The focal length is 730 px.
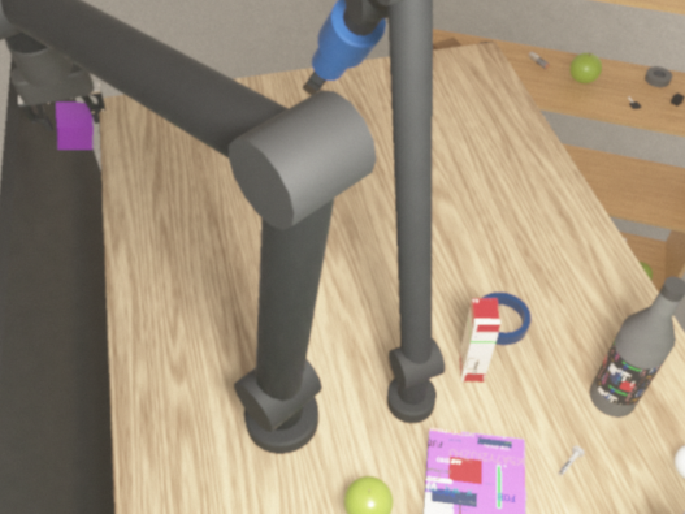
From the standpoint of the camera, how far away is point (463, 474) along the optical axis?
1.087 meters

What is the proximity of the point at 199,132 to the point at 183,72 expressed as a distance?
65 millimetres

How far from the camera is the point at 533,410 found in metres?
1.188

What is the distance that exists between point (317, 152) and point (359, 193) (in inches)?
35.40

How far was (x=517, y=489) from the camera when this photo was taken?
1072mm

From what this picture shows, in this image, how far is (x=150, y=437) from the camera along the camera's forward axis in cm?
115.8

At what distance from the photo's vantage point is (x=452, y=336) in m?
1.280

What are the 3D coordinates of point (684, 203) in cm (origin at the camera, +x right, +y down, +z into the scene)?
(97.6, -15.2, 207.3)

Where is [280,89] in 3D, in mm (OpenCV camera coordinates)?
(-148, -399, 1730)

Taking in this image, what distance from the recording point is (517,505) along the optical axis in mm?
1057

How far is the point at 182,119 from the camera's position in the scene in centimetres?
70.4

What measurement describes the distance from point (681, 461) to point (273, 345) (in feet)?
2.139

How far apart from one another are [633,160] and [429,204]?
1.519m

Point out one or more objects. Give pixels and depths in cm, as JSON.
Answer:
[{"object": "bottle", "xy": [637, 353], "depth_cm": 104.5}, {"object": "cube", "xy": [74, 126], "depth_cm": 113.0}, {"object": "box", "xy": [478, 340], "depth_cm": 112.3}]

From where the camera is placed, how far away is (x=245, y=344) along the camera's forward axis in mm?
1270
